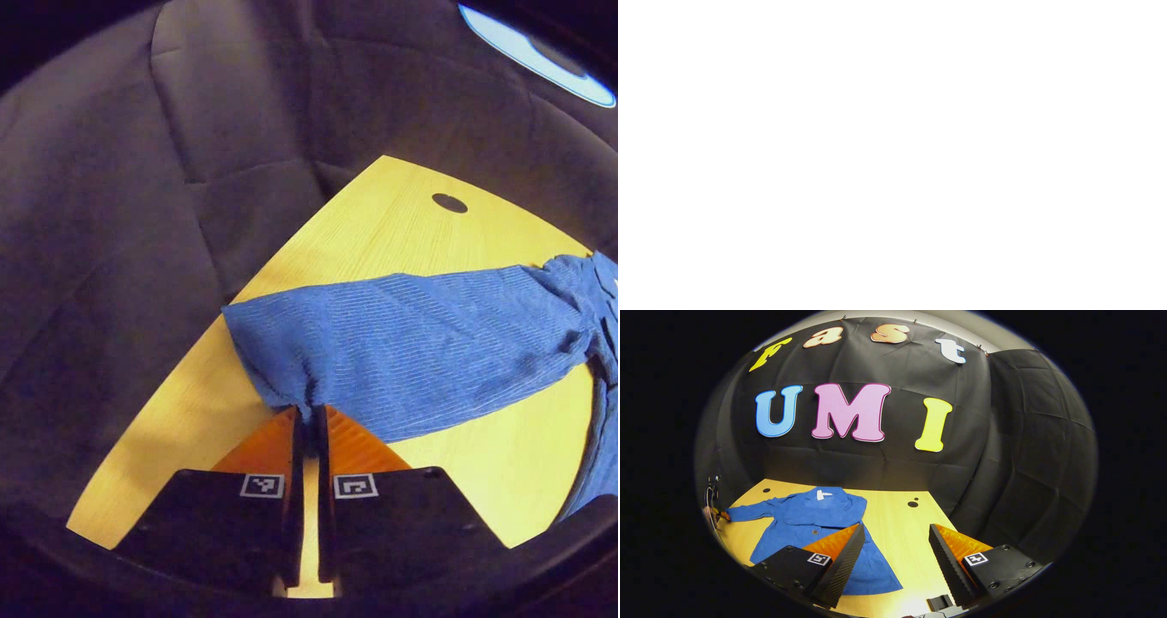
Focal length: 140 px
So which is further, the wooden table at (x=901, y=541) or the point at (x=810, y=538)?
The wooden table at (x=901, y=541).
How far from the camera would you say the point at (x=895, y=557) is?
36.1 cm.
Does the point at (x=863, y=522) lie beyond 30 cm of the camera? Return a boolean.
True
In this picture, how far from the camera is the point at (x=921, y=421)?
66.0 cm.
What is the depth value of the point at (x=818, y=425)?
55.9 cm.
